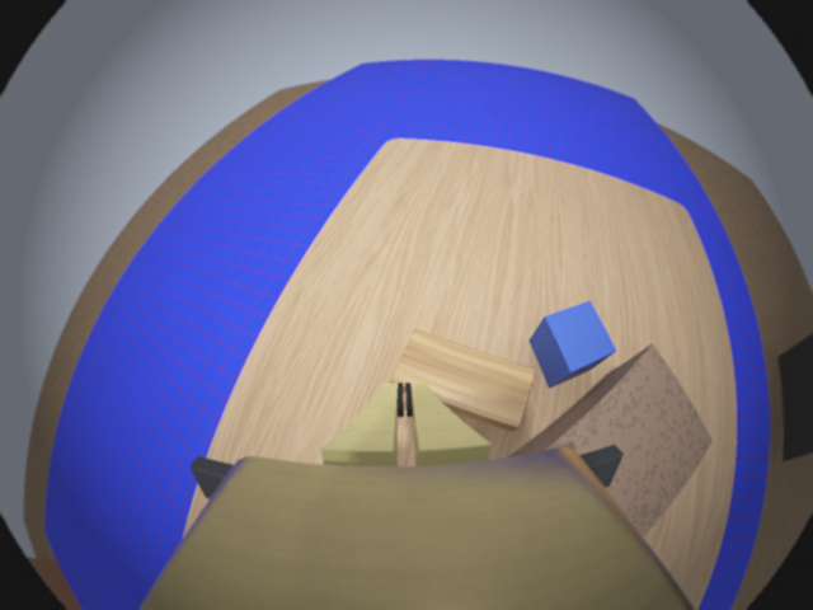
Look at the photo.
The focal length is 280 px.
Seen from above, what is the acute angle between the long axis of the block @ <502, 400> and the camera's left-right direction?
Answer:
24 deg
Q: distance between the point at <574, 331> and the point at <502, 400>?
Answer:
6 cm
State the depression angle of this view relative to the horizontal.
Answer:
59 deg
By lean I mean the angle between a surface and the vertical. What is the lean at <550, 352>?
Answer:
0 deg
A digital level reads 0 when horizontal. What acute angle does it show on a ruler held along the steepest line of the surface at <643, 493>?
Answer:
0 deg
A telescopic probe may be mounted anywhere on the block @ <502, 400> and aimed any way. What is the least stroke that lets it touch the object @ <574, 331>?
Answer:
1 cm
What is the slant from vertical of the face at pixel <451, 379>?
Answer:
90 deg
